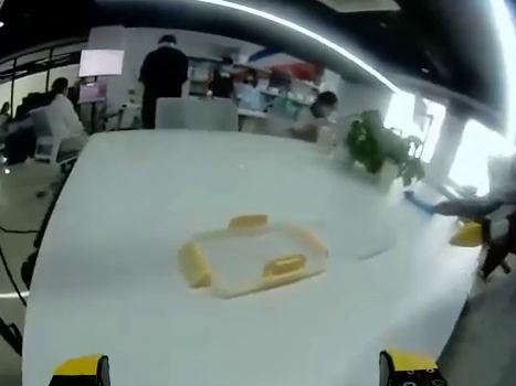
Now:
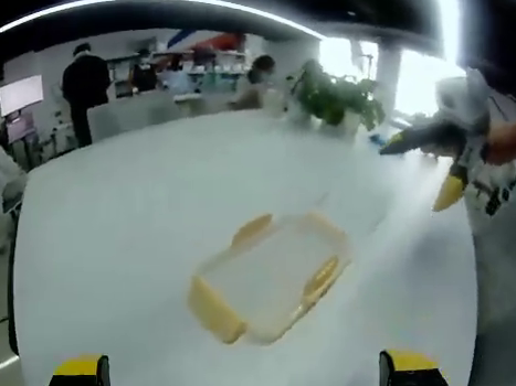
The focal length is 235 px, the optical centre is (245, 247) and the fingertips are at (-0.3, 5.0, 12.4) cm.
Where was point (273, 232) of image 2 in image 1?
[268, 231]
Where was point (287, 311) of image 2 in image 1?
[247, 281]
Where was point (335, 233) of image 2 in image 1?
[319, 249]
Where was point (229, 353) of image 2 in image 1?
[190, 295]
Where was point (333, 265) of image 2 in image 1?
[297, 261]
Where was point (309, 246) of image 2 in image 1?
[289, 247]
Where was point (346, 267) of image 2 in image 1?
[316, 274]
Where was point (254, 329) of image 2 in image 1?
[217, 285]
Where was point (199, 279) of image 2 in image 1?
[193, 242]
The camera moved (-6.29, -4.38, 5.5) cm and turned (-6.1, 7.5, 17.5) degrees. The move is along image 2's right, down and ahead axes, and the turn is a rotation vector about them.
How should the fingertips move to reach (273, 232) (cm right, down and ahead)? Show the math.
Same point in image 1: (268, 231)
Lens distortion: small
Corrected for the turn = (268, 231) rotated by (6.1, -7.5, -17.5) degrees = (228, 204)
Disparity in x = 228 - 273 = -45 px
Pixels from centre = 228 - 245 = -17 px
Depth = (focal length * move right - pixels from centre * move ahead) / disparity = (235 * (-6.29) - (-17) * 5.5) / (-45) = (-1478.15 - (-93.5)) / (-45) = -1384.65 / (-45) = 30.8 cm
Right of the camera = (x - centre x) * depth / focal length = (273 - 245) * 30.8 / 235 = 3.7 cm
Down from the camera = (y - centre y) * depth / focal length = (232 - 247) * 30.8 / 235 = -2.0 cm
Offset = (right, down, depth) - fingertips = (3.7, -2.0, 30.8) - (-0.3, 5.0, 12.4) = (4.0, -7.0, 18.4) cm
If I closed now, would that point be between the fingertips? no
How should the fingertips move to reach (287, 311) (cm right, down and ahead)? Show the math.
Same point in image 1: (247, 281)
Lens distortion: small
Corrected for the turn = (247, 281) rotated by (6.1, -7.5, -17.5) degrees = (223, 259)
Disparity in x = 223 - 287 = -64 px
Pixels from centre = 223 - 245 = -22 px
Depth = (focal length * move right - pixels from centre * move ahead) / disparity = (235 * (-6.29) - (-22) * 5.5) / (-64) = (-1478.15 - (-121)) / (-64) = -1357.15 / (-64) = 21.2 cm
Right of the camera: about 4.0 cm
Down from the camera: about 6.0 cm
Offset = (right, down, depth) - fingertips = (4.0, 6.0, 21.2) - (-0.3, 5.0, 12.4) = (4.3, 1.0, 8.8) cm
If I closed now, would that point be between the fingertips? no
